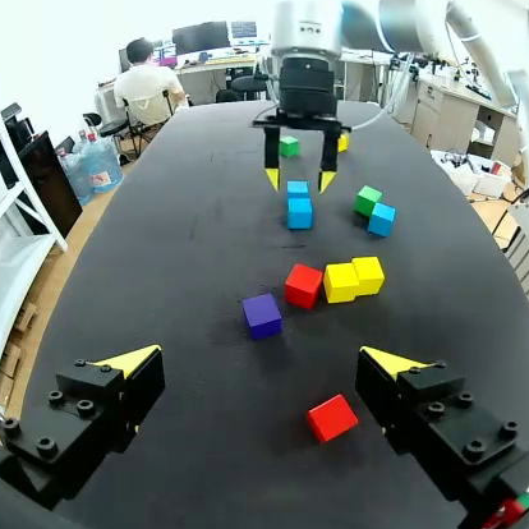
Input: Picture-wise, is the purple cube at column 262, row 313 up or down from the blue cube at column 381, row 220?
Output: down
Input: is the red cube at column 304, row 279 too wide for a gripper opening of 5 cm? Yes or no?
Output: no
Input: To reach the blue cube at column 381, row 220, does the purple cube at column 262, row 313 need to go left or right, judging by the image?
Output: right
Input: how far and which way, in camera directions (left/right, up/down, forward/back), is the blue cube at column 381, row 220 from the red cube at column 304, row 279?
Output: 11.6 cm to the right / 7.0 cm up / 5.9 cm forward
